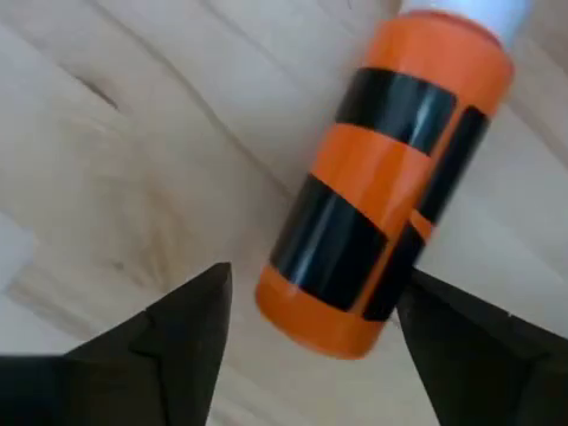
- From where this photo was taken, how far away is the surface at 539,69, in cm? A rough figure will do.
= 11
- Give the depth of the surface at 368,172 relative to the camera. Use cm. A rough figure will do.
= 8
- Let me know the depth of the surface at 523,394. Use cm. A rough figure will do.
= 6
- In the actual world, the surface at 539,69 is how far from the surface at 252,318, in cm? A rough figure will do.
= 11
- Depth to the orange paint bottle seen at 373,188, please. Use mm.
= 79
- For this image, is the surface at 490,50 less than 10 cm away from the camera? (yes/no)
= yes
